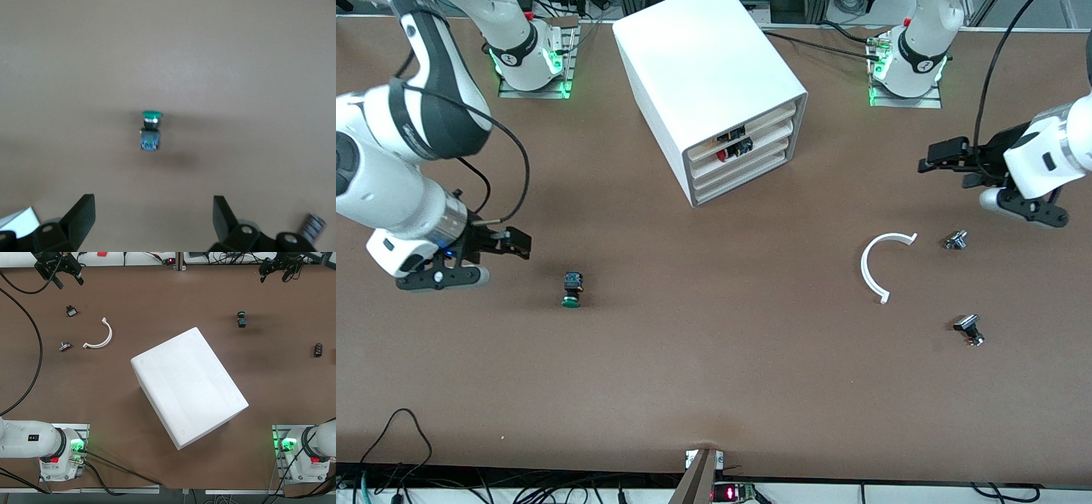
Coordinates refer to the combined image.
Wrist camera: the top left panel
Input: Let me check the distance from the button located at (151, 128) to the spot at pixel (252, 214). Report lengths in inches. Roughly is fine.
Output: ~12 inches
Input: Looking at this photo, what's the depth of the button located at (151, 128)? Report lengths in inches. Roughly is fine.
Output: ~16 inches
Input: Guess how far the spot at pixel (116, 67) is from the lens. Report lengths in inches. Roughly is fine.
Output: ~16 inches
